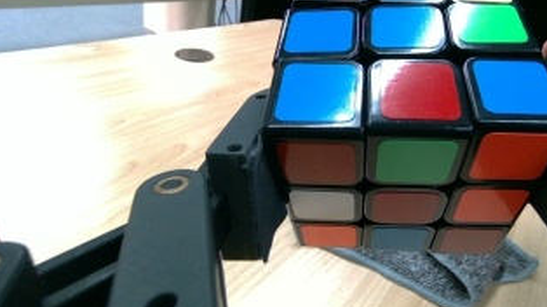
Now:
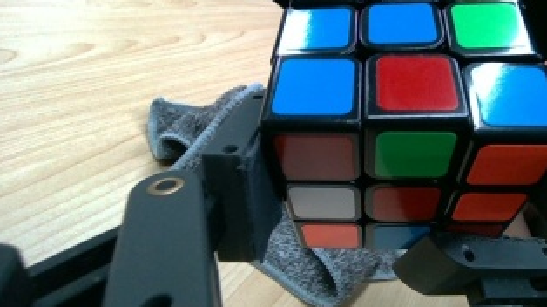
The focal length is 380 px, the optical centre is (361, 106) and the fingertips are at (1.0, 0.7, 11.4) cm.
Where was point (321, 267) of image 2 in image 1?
[450, 275]
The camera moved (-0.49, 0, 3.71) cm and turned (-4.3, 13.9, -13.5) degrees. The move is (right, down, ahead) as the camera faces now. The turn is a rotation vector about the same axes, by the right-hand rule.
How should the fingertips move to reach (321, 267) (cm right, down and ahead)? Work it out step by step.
Same point in image 1: (450, 275)
Lens distortion: small
Without the rotation = (450, 275) rotated by (4.3, -13.9, 13.5) degrees = (319, 245)
Shift in y = 245 - 267 = -22 px
Pixels from centre = 245 - 106 = 139 px
Depth = (focal length * move down - pixels from centre * move ahead) / shift = (380 * 0 - 139 * 3.71) / (-22) = (0 - 515.69) / (-22) = -515.69 / (-22) = 23.4 cm
Right of the camera = (x - centre x) * depth / focal length = (321 - 361) * 23.4 / 380 = -2.5 cm
Down from the camera = (y - centre y) * depth / focal length = (267 - 106) * 23.4 / 380 = 9.9 cm
From the fingertips = (right, down, depth) - fingertips = (-2.5, 9.9, 23.4) - (1.0, 0.7, 11.4) = (-3.5, 9.2, 12.0) cm
Would closing now pinch that exact spot? no
